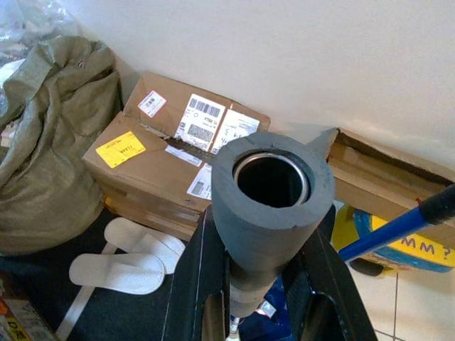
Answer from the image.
Query: The white paper at [202, 115] — how wide is it in reality? [inches]
Result: 3.7
